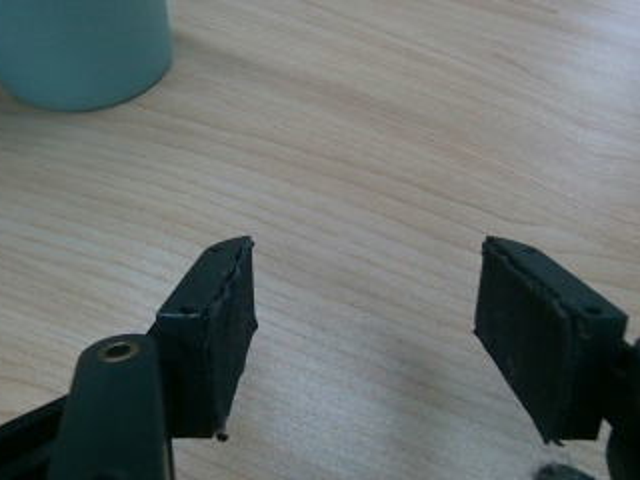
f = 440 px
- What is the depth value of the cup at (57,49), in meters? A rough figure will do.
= 0.15
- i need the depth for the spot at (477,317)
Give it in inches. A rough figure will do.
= 4
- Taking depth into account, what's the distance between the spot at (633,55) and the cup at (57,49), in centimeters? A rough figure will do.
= 26
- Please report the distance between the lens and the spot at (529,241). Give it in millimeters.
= 148
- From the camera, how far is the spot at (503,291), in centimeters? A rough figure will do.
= 9
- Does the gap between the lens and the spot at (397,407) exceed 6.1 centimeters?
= yes
